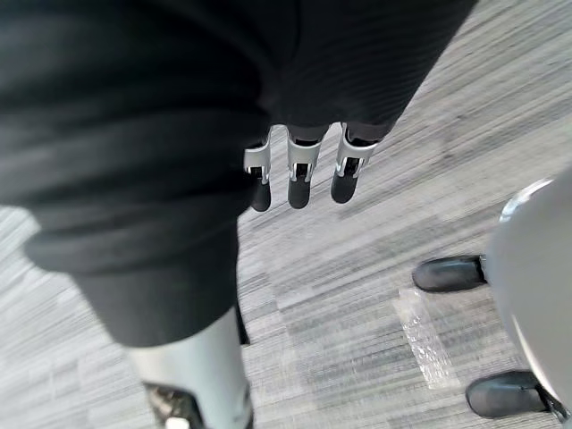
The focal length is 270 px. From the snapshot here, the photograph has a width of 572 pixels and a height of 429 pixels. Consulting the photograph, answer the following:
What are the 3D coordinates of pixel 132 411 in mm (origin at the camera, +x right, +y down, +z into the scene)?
(-429, 547, 796)

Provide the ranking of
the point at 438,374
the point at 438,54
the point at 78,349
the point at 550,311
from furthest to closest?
the point at 78,349 > the point at 438,374 > the point at 550,311 > the point at 438,54

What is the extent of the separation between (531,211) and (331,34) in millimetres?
173

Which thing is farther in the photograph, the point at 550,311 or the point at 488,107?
the point at 488,107

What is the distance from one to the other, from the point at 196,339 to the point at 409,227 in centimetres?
58.3

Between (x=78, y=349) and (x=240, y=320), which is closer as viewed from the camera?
(x=240, y=320)

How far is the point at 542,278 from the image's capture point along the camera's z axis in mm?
153

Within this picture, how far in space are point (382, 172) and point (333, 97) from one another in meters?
0.571

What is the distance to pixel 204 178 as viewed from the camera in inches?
2.02

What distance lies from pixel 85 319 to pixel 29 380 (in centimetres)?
42.8

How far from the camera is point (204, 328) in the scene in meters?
0.062

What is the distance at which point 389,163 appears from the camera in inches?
23.52

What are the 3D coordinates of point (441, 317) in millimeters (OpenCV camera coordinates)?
(312, 178, 524)

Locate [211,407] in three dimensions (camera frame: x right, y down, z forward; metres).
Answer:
(-0.017, 0.045, 0.067)

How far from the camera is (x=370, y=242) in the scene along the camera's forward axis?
59.3cm

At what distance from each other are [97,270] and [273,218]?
643 mm

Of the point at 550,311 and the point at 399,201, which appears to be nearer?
the point at 550,311

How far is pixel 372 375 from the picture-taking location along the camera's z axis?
558mm

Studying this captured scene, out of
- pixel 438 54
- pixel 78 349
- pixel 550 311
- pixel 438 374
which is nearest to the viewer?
pixel 438 54

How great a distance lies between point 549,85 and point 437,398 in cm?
62.8

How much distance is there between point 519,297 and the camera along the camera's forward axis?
0.163m

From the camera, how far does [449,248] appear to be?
534mm

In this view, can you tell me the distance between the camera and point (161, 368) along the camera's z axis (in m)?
0.061
